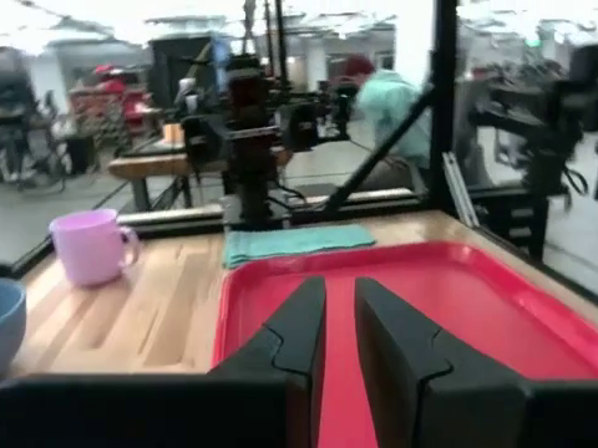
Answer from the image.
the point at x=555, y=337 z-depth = 39 centimeters.
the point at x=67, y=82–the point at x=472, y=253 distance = 522 centimeters.
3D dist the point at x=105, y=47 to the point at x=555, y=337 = 534 centimeters.
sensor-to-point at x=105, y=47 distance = 463 centimeters.
